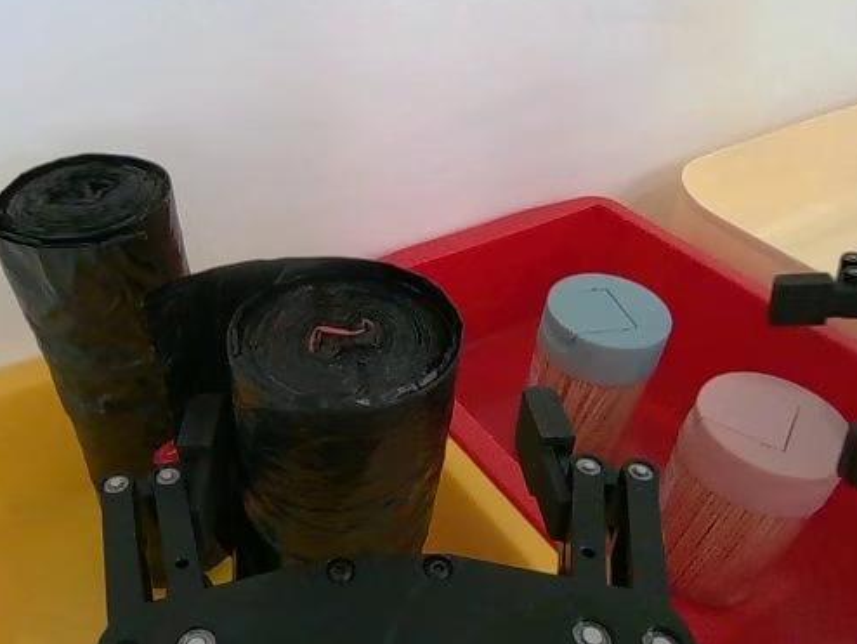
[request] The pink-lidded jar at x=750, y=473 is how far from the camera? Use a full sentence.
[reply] In camera coordinates, the pink-lidded jar at x=750, y=473 has a depth of 22.1 centimeters.
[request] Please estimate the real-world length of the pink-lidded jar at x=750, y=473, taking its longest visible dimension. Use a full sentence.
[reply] The longest measurement of the pink-lidded jar at x=750, y=473 is around 9.0 centimeters.
